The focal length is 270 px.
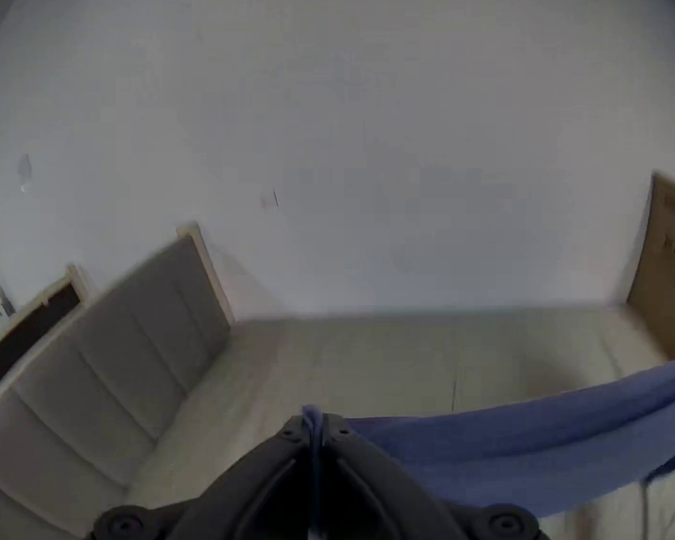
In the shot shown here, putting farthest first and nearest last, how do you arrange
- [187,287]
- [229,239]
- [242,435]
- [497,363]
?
[229,239] > [187,287] > [497,363] > [242,435]

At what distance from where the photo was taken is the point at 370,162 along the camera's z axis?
626 mm

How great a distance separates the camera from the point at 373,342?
27.07 inches

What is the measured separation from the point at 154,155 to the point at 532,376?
3.877 feet

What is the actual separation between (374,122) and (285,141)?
21.9 cm

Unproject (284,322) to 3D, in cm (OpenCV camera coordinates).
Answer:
(-16.8, 16.5, 84.0)

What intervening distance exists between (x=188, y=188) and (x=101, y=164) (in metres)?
0.420

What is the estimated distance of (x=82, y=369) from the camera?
12.94 inches

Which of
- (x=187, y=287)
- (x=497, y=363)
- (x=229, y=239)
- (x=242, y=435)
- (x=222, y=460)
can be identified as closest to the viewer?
(x=222, y=460)

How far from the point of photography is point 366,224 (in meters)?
0.698

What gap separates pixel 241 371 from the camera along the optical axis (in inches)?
25.76

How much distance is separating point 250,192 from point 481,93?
0.640m

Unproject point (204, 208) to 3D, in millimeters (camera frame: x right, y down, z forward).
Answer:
(-391, -194, 732)

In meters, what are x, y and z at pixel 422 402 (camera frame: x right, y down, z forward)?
(0.181, 0.267, 0.493)

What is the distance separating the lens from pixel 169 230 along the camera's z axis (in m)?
0.780

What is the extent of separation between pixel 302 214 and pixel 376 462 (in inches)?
26.94

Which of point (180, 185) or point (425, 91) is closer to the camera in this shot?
point (425, 91)

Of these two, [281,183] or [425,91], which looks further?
[281,183]

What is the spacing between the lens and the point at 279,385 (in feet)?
1.956

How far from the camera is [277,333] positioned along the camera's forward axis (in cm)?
78.5

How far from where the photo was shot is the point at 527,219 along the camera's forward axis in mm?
613

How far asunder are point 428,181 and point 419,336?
396mm

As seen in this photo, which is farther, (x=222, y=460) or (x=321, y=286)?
(x=321, y=286)
